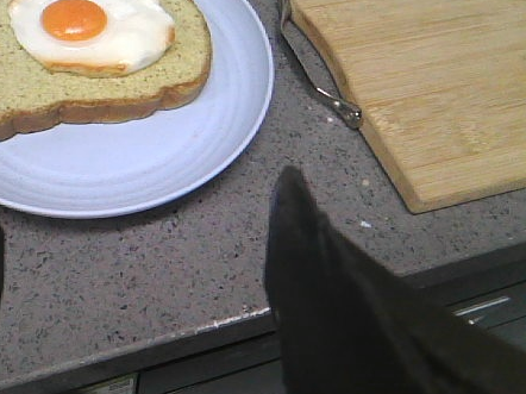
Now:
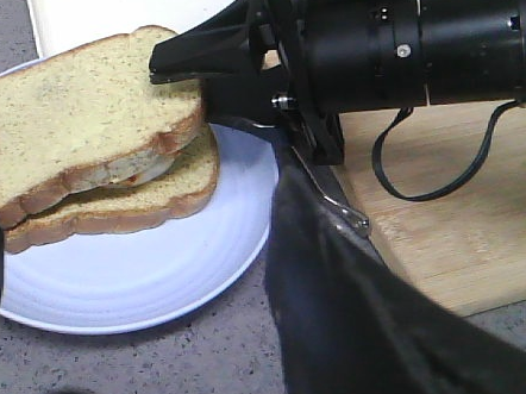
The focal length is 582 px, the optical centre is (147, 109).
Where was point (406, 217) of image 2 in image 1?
[399, 108]
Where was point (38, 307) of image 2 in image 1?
[23, 193]
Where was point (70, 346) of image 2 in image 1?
[56, 230]
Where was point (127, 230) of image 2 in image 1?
[116, 120]
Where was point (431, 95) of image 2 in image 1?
moved
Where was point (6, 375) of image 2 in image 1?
out of view
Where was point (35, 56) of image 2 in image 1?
out of view
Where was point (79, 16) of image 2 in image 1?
out of view
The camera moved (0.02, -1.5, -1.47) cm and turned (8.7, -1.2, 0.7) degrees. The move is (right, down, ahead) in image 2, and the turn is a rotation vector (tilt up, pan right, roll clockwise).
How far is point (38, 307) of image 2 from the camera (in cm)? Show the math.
Same point in image 1: (23, 193)
Lens distortion: small
Corrected for the turn = (23, 193) rotated by (-8.7, 1.2, -0.7) degrees = (33, 287)
Parallax in y = 287 - 307 = -20 px
Pixels from centre = 287 - 109 = 178 px
Depth = (focal length · move down - pixels from centre · move ahead) / parallax = (582 · (-1.5) - 178 · (-1.47)) / (-20) = (-873 - (-261.66)) / (-20) = -611.34 / (-20) = 30.6 cm
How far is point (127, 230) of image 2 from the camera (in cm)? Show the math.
Same point in image 1: (116, 120)
Lens distortion: small
Corrected for the turn = (116, 120) rotated by (-8.7, 1.2, -0.7) degrees = (129, 210)
Parallax in y = 210 - 230 = -20 px
Pixels from centre = 210 - 109 = 101 px
Depth = (focal length · move down - pixels from centre · move ahead) / parallax = (582 · (-1.5) - 101 · (-1.47)) / (-20) = (-873 - (-148.47)) / (-20) = -724.53 / (-20) = 36.2 cm
